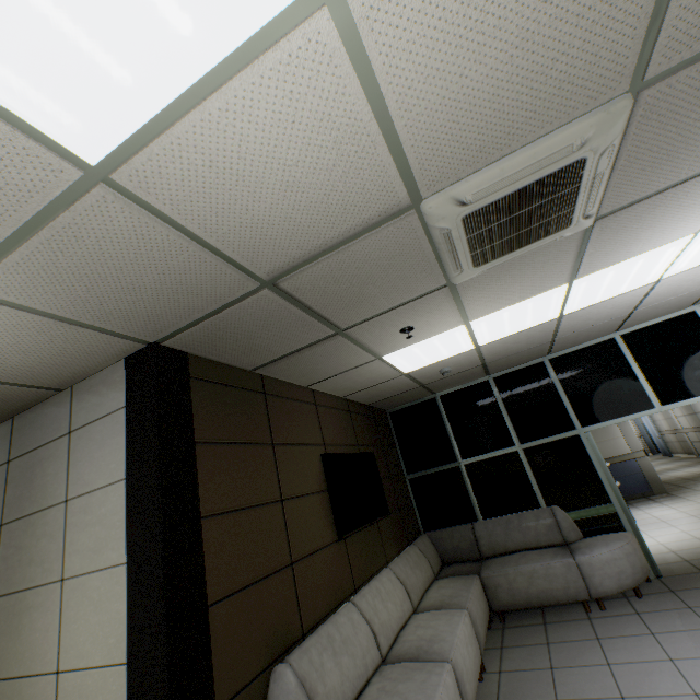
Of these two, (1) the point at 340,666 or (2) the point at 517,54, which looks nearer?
(2) the point at 517,54

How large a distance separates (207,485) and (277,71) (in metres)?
2.39

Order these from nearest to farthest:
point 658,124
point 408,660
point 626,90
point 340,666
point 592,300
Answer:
point 626,90 < point 658,124 < point 340,666 < point 408,660 < point 592,300

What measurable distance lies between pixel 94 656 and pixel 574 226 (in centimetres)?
393

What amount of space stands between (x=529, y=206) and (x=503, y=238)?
0.27 m

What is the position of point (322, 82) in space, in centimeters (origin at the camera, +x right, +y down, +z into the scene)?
(-9, -91, 119)

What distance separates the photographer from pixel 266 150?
136 cm

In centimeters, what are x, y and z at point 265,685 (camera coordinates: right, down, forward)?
(-55, 218, 227)

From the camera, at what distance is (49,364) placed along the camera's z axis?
2.39 meters

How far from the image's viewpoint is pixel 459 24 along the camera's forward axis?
3.72 feet

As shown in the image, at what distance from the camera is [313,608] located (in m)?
2.94

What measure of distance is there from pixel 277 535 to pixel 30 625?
5.38 ft

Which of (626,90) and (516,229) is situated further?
(516,229)

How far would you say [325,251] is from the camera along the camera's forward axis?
2.00 metres

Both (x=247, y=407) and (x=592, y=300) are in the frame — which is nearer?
(x=247, y=407)

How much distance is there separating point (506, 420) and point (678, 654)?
3192 mm

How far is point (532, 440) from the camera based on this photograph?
572 cm

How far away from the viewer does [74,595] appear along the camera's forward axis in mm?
2199

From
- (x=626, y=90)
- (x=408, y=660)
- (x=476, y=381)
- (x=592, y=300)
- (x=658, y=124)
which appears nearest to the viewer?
(x=626, y=90)

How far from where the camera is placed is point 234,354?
295 cm

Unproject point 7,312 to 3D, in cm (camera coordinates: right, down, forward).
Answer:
(-179, -20, 183)

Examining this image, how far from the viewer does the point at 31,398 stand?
2.77 m

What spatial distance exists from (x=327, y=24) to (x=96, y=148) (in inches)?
34.1
